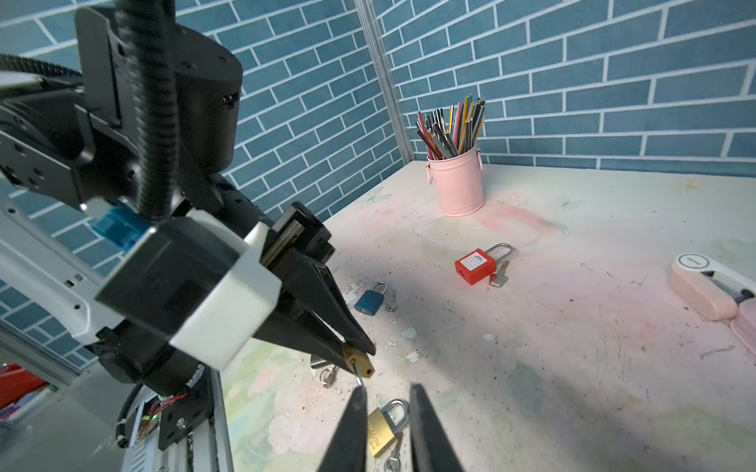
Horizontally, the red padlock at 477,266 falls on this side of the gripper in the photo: right
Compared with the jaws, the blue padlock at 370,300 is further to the left in the image.
